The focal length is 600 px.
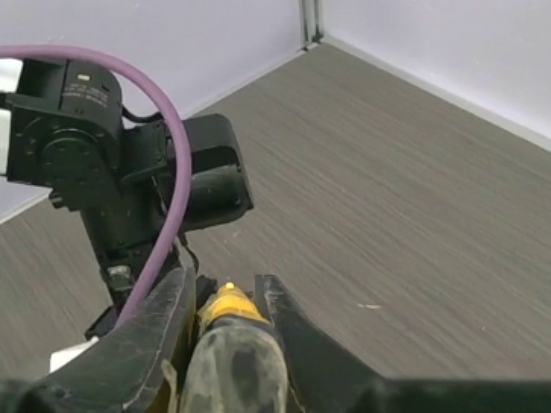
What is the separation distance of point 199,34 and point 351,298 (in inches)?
19.59

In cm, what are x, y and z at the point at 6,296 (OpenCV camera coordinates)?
(-32.2, 10.8, 68.7)

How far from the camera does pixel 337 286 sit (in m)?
0.65

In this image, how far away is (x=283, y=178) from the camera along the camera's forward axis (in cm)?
78.1

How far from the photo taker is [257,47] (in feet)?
3.30

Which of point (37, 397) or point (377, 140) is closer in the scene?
point (37, 397)

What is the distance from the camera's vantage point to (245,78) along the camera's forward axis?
98.3 cm

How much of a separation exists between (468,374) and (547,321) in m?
0.10

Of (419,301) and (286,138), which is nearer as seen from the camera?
(419,301)

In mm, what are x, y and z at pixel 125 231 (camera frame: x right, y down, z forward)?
(-99, 16, 385)

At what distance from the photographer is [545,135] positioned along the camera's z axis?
0.79 metres

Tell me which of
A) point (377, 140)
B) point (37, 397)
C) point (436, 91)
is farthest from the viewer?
point (436, 91)

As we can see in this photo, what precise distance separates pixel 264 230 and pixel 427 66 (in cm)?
37.9

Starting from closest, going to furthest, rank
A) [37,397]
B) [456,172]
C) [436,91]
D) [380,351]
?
[37,397] < [380,351] < [456,172] < [436,91]

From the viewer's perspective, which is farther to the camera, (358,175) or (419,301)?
(358,175)

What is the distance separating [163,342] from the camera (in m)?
0.09

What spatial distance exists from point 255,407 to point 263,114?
820 mm

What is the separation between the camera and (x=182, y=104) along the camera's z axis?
0.96 meters

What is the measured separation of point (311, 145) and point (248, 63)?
10.35 inches

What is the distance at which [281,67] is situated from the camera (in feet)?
3.16

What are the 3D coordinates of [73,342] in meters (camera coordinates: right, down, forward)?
(-0.221, 0.149, 0.633)

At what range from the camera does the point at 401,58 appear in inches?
36.72

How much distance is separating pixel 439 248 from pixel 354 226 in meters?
0.10
